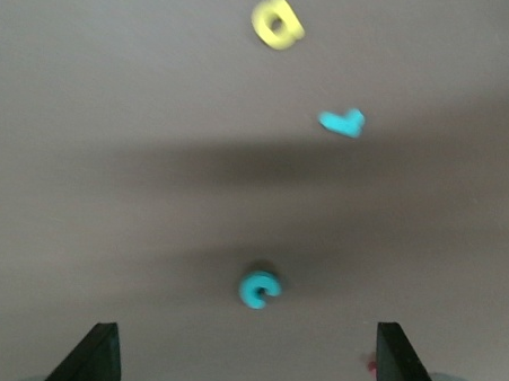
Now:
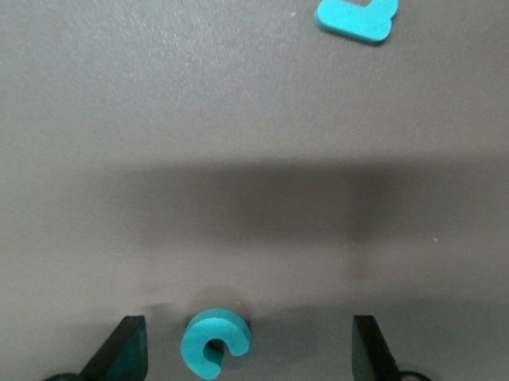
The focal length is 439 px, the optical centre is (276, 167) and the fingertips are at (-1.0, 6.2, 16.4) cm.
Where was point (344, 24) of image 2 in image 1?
[337, 127]
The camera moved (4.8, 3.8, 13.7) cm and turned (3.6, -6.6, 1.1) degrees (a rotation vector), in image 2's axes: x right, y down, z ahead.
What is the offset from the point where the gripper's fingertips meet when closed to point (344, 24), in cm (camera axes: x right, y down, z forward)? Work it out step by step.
Match in image 1: (337, 127)
Lens distortion: small
Without the rotation = (337, 127) rotated by (-3.6, 6.6, -1.1) degrees = (389, 152)
Disparity in y = 152 - 24 = 128 px
Pixels from centre = 152 - 167 = -15 px
Depth = (focal length × move down - pixels from centre × move ahead) / disparity = (439 × 3.8 - (-15) × 13.7) / 128 = (1668.2 - (-205.5)) / 128 = 1873.7 / 128 = 14.6 cm
Right of the camera = (x - centre x) × depth / focal length = (344 - 276) × 14.6 / 439 = 2.3 cm
Down from the camera = (y - centre y) × depth / focal length = (24 - 167) × 14.6 / 439 = -4.8 cm
Offset = (right, down, depth) - fingertips = (2.3, -4.8, 14.6) - (-1.0, 6.2, 16.4) = (3.3, -11.0, -1.8) cm
Between the fingers? no
